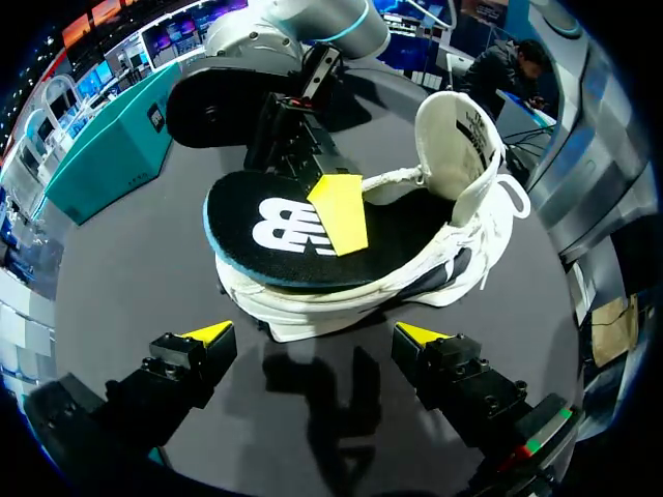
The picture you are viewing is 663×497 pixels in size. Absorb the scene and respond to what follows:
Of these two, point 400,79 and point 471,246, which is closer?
point 471,246

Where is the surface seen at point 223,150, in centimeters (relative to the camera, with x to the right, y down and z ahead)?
(-16.1, -15.5, 29.9)

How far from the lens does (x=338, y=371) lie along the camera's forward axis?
16.7 centimetres

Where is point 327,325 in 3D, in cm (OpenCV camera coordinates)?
(0.3, 6.3, 17.0)

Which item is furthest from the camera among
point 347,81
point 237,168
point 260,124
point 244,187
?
point 347,81

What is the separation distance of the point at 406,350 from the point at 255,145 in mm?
161

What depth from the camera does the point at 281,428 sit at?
0.467ft

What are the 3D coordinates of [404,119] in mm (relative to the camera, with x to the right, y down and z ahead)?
(142, -229, 324)

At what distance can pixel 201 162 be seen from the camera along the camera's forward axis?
29.0 cm

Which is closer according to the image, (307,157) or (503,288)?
(307,157)

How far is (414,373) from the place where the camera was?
0.082m

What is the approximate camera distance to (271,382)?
163 mm

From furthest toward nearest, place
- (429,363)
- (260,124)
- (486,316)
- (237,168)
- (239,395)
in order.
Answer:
1. (237,168)
2. (486,316)
3. (239,395)
4. (260,124)
5. (429,363)

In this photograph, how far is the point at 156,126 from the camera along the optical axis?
27.1 cm

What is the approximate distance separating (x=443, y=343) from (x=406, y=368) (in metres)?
0.030

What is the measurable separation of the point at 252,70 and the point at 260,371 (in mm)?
230

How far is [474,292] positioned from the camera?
0.190 m

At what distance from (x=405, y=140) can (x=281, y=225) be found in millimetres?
292

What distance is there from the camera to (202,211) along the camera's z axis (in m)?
0.245

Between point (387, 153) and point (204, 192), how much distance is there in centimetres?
26.0

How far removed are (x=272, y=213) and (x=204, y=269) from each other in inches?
6.28

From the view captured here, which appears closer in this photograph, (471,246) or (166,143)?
(471,246)

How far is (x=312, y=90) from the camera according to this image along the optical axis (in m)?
0.106
